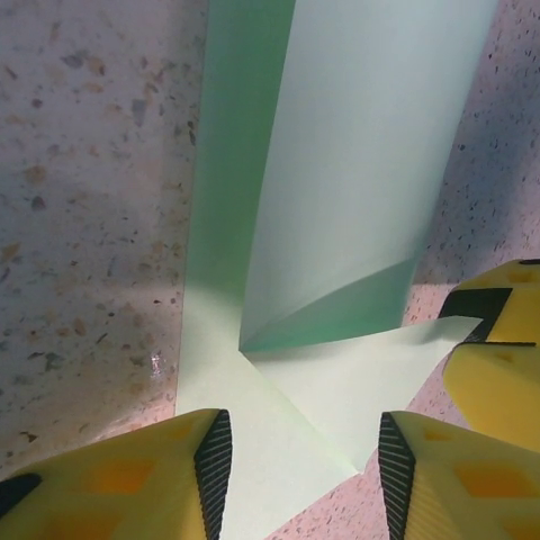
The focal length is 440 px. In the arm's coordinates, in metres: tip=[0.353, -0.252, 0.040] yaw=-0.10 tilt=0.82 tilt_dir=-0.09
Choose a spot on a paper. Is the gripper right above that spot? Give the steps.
Paper: at (356, 169)
Going straight down, the gripper lands at: (222, 369)
Error right in the image ≈ 0.049 m
Error up in the image ≈ 0.042 m
Image right, in the arm's axes = (cos(yaw), sin(yaw)) = (cos(-0.10), sin(-0.10)) = (0.995, -0.100)
Image up, in the arm's axes = (-sin(yaw), cos(yaw)) = (0.100, 0.995)
Move = error right × image right + error up × image up = 0.049 × (0.995, -0.100) + 0.042 × (0.100, 0.995) = (0.053, 0.037) m
New position = tip + move = (0.353, -0.252) + (0.053, 0.037) = (0.406, -0.215) m
Distance to move = √(0.053² + 0.037²) = 0.065 m
Lined up (within 0.02 m)? 0.065 ≥ 0.02, so no
